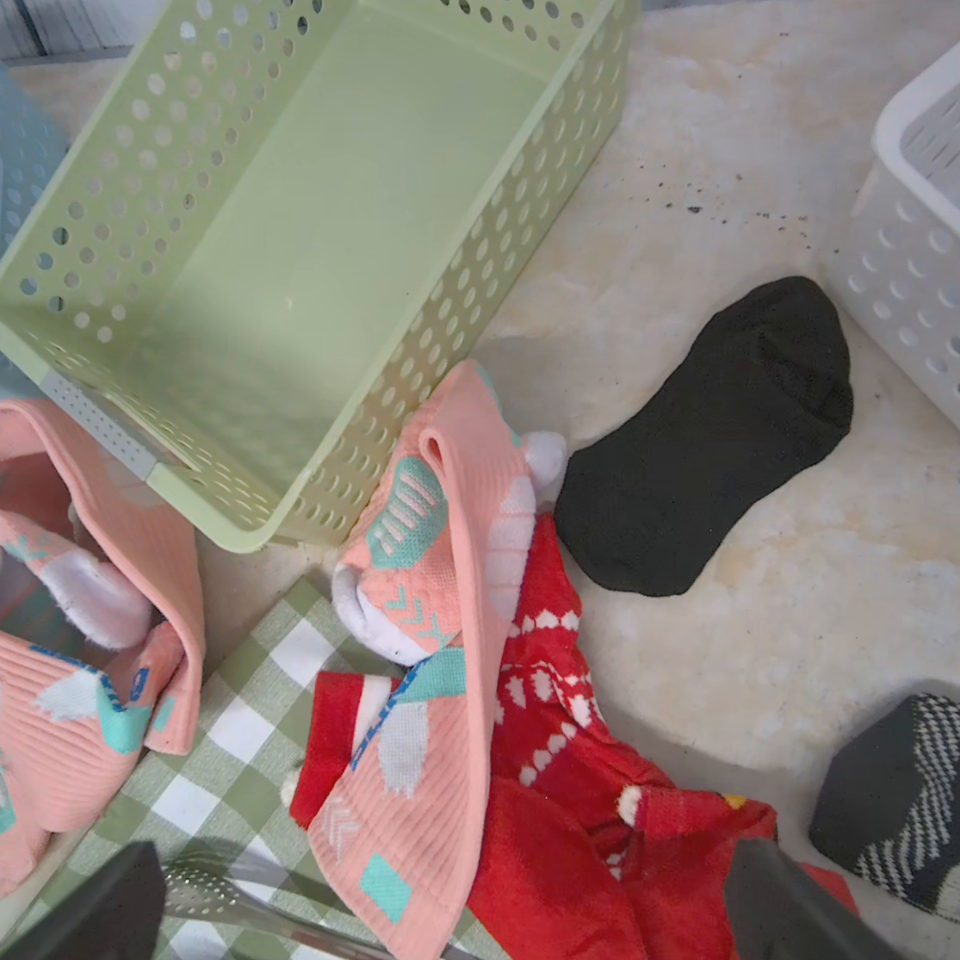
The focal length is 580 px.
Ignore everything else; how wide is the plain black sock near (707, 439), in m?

0.065 meters

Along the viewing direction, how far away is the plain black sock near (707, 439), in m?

0.261 meters

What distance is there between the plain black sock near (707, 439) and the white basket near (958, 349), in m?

0.091 meters

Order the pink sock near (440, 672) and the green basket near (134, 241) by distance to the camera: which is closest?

the pink sock

